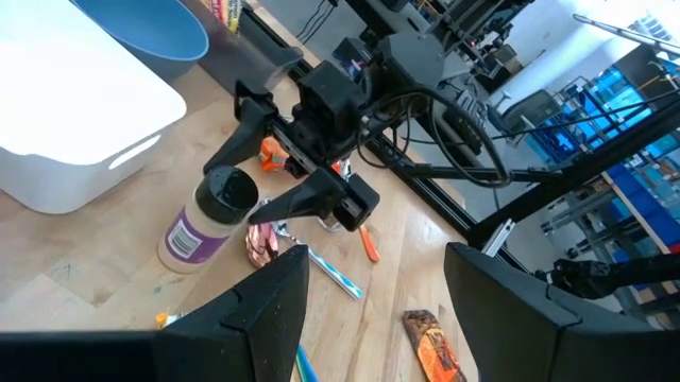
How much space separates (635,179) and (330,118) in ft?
15.533

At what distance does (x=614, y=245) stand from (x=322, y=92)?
191.85 inches

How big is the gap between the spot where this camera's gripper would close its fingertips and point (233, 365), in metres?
0.063

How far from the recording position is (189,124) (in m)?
0.435

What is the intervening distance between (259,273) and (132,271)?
0.880ft

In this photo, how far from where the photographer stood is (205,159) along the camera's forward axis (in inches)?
16.49

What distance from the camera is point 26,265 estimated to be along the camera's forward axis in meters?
0.249

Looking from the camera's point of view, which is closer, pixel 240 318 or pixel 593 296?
pixel 240 318

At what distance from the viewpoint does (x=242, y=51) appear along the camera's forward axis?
0.486 metres

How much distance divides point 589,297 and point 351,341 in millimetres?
670

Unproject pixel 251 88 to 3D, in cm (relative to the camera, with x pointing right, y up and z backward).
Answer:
(-8.7, 10.0, -32.5)

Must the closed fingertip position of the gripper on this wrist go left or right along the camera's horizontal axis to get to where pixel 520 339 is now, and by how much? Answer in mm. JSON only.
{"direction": "right", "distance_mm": 25}

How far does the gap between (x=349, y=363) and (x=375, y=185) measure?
0.347 metres

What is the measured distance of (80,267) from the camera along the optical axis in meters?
0.270

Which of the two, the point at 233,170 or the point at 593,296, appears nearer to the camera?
the point at 233,170

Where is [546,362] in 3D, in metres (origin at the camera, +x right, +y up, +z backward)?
(0.037, -0.030, -0.061)

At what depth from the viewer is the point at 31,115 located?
0.233 metres

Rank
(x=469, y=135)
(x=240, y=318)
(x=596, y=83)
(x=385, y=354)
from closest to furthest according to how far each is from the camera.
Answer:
(x=240, y=318) → (x=385, y=354) → (x=469, y=135) → (x=596, y=83)

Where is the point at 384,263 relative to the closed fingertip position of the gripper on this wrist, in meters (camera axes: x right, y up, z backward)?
(0.054, -0.088, -0.423)

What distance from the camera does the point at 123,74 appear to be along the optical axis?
303 mm

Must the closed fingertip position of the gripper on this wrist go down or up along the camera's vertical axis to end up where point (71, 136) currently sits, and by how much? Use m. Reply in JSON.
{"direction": "up", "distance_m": 0.060}

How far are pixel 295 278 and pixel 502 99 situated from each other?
17.277 feet

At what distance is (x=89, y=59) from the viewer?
289 mm

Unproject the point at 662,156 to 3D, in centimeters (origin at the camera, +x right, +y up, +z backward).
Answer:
(350.1, 41.8, -373.3)

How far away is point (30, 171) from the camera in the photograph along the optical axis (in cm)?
23.4

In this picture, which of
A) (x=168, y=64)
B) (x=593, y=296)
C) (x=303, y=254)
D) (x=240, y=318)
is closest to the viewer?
(x=240, y=318)

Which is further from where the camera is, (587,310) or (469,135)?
(469,135)
